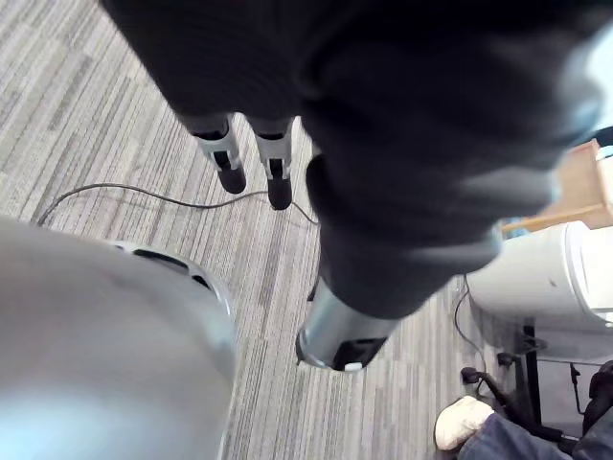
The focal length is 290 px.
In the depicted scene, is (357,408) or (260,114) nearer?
(260,114)

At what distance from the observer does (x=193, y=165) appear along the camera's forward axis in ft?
2.371

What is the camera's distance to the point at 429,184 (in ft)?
0.200

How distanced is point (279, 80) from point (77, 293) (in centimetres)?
12.4

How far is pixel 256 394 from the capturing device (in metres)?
0.701

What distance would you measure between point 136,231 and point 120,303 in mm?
576

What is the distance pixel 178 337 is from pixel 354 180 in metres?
0.169

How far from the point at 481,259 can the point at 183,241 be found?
27.37 inches

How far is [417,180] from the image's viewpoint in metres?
0.061

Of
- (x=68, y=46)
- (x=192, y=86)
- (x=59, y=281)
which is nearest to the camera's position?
(x=192, y=86)

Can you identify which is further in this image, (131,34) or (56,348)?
(56,348)

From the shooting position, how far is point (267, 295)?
761mm

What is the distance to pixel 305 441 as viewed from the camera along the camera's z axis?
75.2 cm

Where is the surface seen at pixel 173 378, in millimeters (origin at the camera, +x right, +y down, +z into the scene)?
(-69, 68, 142)

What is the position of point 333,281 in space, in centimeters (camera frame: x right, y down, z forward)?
(0.6, 1.3, 9.2)

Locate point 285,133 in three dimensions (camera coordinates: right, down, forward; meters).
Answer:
(-0.013, -0.048, 0.131)

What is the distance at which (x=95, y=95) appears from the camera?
634 mm

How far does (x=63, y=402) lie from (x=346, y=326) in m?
0.104

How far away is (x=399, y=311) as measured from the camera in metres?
0.094

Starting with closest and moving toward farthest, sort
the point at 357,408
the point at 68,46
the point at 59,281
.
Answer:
the point at 59,281 → the point at 68,46 → the point at 357,408

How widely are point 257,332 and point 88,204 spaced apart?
46.4cm

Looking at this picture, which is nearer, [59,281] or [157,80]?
[157,80]

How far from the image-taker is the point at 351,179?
0.067 m
